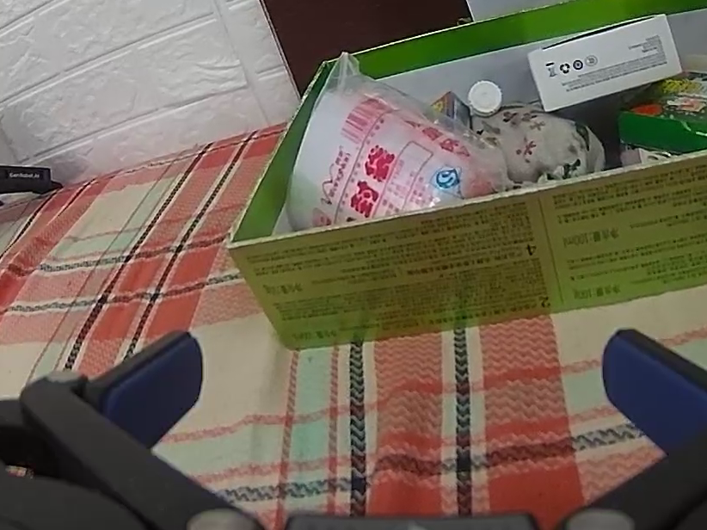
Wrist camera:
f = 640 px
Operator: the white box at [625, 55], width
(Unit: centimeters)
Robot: Approx. 3.2 centimeters.
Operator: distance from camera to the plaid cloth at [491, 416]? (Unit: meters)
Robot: Approx. 0.235 meters.
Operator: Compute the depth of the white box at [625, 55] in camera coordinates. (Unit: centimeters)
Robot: Approx. 30.0 centimeters.
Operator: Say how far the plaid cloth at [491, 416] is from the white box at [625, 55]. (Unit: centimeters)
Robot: Approx. 18.3 centimeters.
